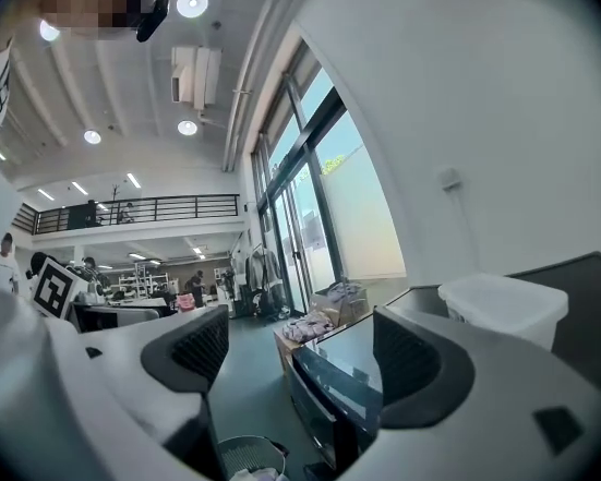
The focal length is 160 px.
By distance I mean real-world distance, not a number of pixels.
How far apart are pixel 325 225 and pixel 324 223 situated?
1.37 inches

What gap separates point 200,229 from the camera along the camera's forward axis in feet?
15.547

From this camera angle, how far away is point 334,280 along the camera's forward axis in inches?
79.98

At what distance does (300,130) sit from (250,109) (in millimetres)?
2279

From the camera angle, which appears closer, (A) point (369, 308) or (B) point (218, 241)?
(A) point (369, 308)

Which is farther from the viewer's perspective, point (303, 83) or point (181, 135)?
point (181, 135)

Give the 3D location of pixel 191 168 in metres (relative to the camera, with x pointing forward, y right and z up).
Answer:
(4.591, -3.656, 2.369)

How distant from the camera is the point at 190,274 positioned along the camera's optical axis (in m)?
5.631

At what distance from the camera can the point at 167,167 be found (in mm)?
4207

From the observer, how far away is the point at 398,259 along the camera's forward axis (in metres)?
1.223

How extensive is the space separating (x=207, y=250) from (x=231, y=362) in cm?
499.9

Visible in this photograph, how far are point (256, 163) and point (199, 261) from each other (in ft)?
14.097

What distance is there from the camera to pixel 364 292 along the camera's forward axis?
4.290 ft

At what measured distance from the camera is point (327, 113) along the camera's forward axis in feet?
4.977

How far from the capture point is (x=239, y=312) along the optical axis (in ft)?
13.075

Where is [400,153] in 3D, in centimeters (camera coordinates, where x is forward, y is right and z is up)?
(78.3, 57.8, 49.3)

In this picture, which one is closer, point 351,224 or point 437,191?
point 437,191
